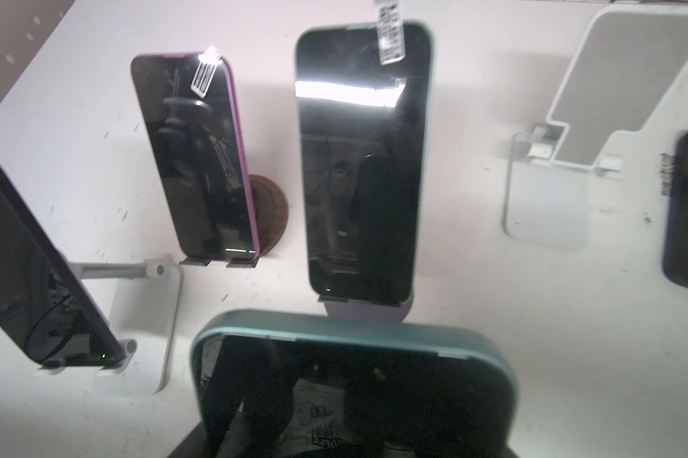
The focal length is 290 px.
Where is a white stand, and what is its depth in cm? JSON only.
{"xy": [147, 290], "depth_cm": 28.3}
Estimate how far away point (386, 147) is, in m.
0.16
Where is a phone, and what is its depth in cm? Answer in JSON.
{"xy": [361, 100], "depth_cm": 15.0}
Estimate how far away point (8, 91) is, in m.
0.46
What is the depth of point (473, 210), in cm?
27.8
